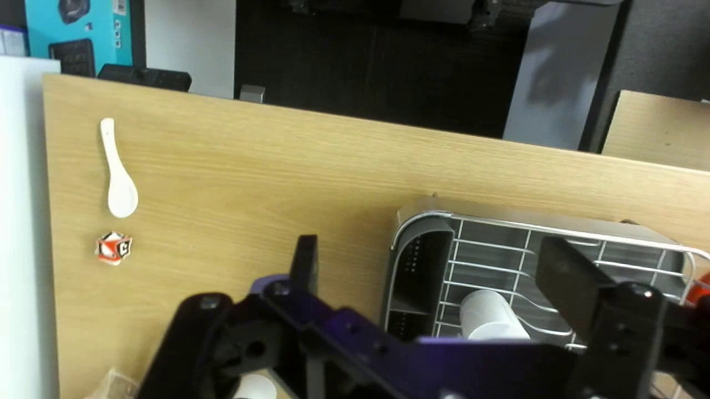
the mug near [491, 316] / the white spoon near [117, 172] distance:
53.1 cm
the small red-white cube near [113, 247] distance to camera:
58.4 cm
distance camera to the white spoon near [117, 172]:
57.3 cm
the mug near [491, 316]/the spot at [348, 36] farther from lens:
The spot at [348, 36]
